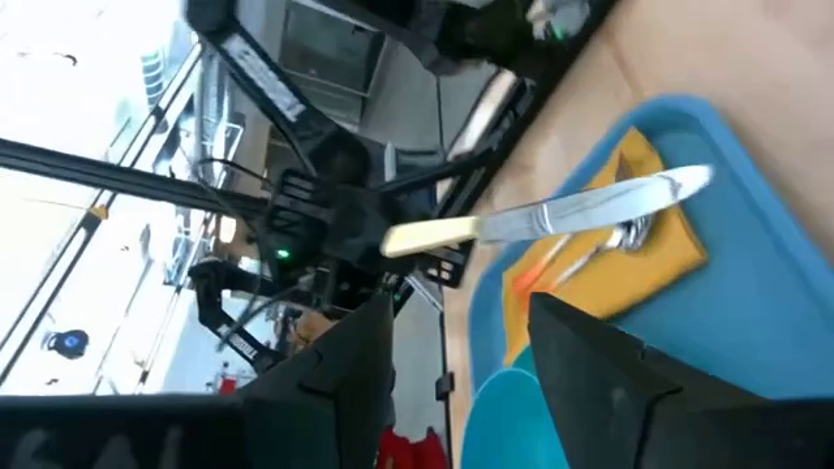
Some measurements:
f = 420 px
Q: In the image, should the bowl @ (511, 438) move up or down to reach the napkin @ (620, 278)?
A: up
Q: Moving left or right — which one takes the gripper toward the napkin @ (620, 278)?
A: right
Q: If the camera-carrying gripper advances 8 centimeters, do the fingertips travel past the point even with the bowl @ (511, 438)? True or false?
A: false
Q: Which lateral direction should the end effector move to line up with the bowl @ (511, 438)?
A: right
